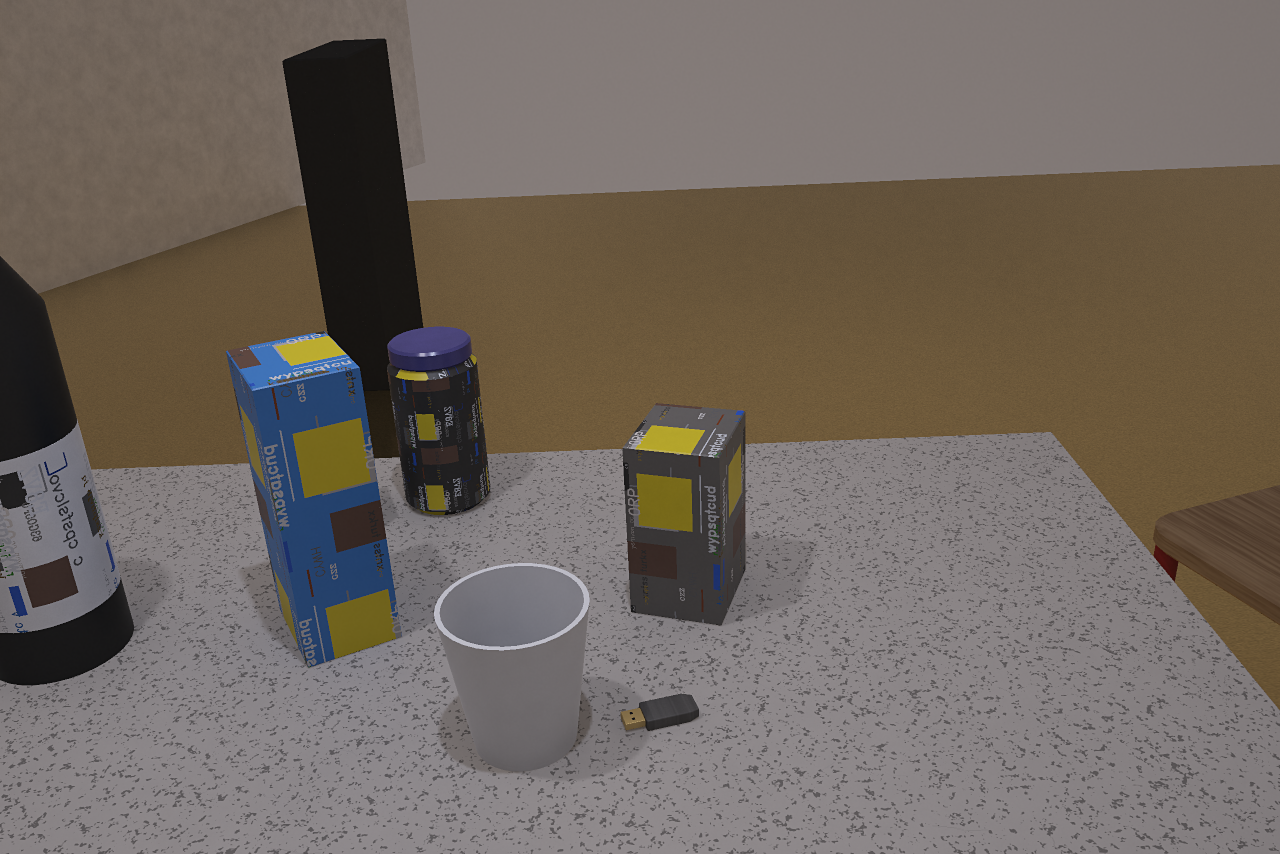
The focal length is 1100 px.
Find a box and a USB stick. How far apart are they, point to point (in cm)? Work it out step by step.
Box: at (317, 493), depth ≈ 66.8 cm
USB stick: at (661, 712), depth ≈ 64.1 cm
Difference in the image plane ≈ 24.3 cm
Depth difference = 66.8 - 64.1 = 2.7 cm
Distance = sqrt(difference in the image plane^2 + depth difference^2) = sqrt(24.3^2 + 2.7^2) = 24.4 cm
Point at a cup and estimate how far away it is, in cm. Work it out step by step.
Position in the image: (520, 680)
Opposite edges: (498, 566), (559, 758)
Span in pixels = sqrt((559 - 498)^2 + (758 - 566)^2) = 201 px
True span ≈ 11.2 cm
Distance from the camera = focal length * true span / span in pixels = 1100 * 11.2 / 201 = 61.3 cm
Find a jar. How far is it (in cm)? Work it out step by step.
Position in the image: (438, 419)
Opposite edges: (427, 327), (448, 514)
Span in pixels = sqrt((448 - 427)^2 + (514 - 327)^2) = 188 px
True span ≈ 14.8 cm
Distance from the camera = focal length * true span / span in pixels = 1100 * 14.8 / 188 = 86.6 cm
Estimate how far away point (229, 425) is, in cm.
285.4
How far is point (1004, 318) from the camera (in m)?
3.356
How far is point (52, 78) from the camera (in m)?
3.957
